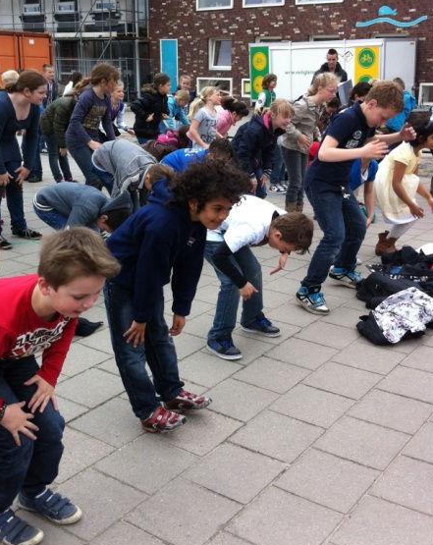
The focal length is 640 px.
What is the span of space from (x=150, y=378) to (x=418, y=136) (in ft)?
12.2

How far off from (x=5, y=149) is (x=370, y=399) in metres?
4.68

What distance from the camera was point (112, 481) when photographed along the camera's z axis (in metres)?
2.96

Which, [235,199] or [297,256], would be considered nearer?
[235,199]

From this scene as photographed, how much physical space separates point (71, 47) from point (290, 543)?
29.0 metres

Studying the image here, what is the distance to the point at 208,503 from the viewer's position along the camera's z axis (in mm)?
2812

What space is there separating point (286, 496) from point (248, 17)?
22.7 meters

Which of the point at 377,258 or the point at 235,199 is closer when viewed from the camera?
the point at 235,199

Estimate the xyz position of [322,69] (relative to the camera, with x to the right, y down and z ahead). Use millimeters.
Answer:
(1945, -3726, 11763)

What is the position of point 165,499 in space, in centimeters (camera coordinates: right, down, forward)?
(-22, 100, 284)

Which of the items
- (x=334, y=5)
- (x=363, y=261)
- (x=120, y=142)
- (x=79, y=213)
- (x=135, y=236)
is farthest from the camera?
(x=334, y=5)

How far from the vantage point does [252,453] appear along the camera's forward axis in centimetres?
319

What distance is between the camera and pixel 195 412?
3.58m

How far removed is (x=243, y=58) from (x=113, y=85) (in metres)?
17.7

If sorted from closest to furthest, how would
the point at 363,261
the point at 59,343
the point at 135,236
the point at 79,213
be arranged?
the point at 59,343 → the point at 135,236 → the point at 79,213 → the point at 363,261

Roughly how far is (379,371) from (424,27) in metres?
18.3

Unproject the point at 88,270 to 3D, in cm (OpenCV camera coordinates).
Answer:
(-42, -1, 213)

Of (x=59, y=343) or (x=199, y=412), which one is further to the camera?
(x=199, y=412)

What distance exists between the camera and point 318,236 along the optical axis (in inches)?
290

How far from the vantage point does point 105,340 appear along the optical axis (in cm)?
456

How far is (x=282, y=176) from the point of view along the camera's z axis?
1056 centimetres

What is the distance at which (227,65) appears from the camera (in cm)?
2437

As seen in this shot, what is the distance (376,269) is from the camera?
20.0ft
